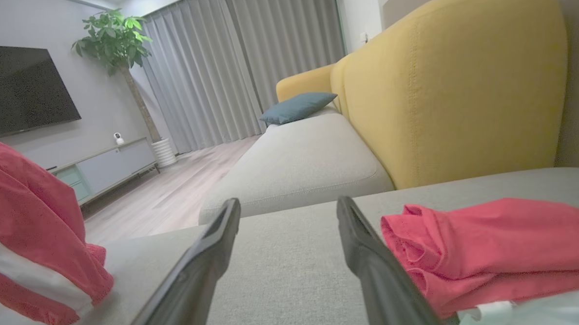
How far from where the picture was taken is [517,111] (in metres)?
0.45

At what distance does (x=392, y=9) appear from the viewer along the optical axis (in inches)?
55.97

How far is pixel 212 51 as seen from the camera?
144.26 inches

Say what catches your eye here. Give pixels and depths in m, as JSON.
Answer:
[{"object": "hanging garment", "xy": [26, 220], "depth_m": 0.232}]

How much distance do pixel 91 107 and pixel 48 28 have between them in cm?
85.2

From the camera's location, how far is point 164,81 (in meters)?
3.85

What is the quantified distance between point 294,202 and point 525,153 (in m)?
0.49

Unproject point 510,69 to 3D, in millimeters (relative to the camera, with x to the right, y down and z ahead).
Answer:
(392, -166, 433)

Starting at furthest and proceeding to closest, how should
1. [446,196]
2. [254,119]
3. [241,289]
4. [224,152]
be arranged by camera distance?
1. [254,119]
2. [224,152]
3. [446,196]
4. [241,289]

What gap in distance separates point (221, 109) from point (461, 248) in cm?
403.2

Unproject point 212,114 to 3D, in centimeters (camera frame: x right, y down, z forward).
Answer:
(-125.0, -78.1, 396.4)

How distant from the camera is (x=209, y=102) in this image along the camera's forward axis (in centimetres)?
390.9

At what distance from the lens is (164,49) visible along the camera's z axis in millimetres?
3710

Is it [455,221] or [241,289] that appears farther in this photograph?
[241,289]

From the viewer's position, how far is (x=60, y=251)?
252 millimetres

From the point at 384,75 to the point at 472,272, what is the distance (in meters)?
0.49

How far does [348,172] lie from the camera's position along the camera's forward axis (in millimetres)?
629

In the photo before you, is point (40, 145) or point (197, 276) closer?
point (197, 276)
